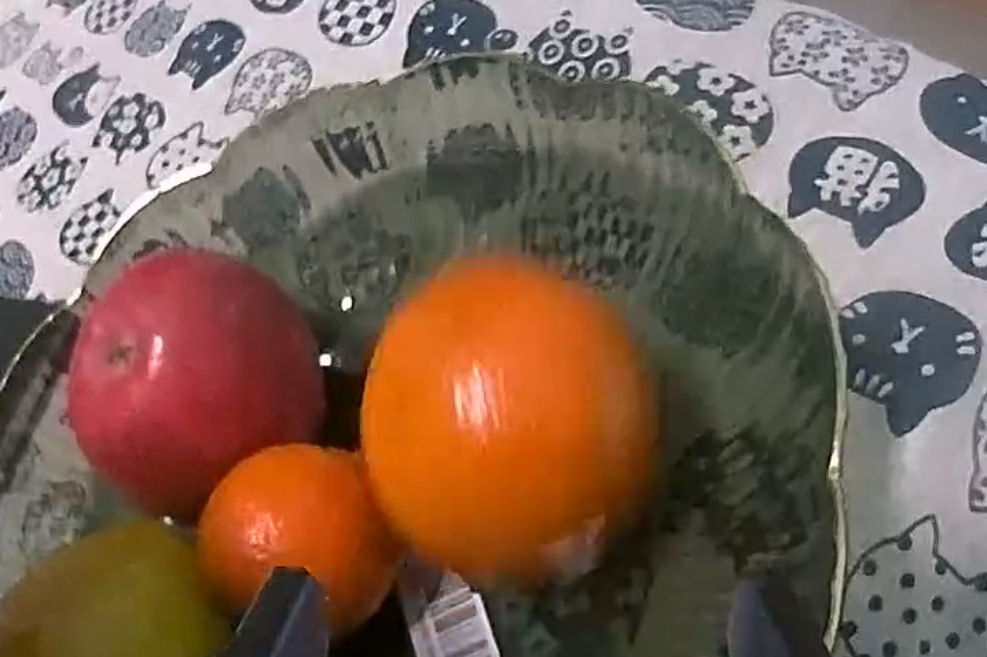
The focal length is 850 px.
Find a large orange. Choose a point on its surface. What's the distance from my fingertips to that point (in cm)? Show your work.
Where the fingertips would meet: pixel (530, 612), depth ≈ 12.9 cm
Large orange: pixel (510, 403), depth ≈ 15.4 cm
Ahead = object depth - fingertip depth = 15.4 - 12.9 = 2.5 cm
Right of the fingertips ≈ -0.3 cm
Down from the fingertips ≈ -3.2 cm
Total distance = √(ahead² + right² + down²) = √(2.5² + (-0.3)² + (-3.2)²) = 4.1 cm
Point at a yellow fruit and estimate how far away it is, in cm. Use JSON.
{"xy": [91, 632], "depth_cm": 16.4}
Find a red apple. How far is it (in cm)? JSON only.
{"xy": [190, 373], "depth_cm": 19.5}
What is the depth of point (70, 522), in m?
0.25
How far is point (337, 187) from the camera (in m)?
0.26
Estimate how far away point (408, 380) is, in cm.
16.2
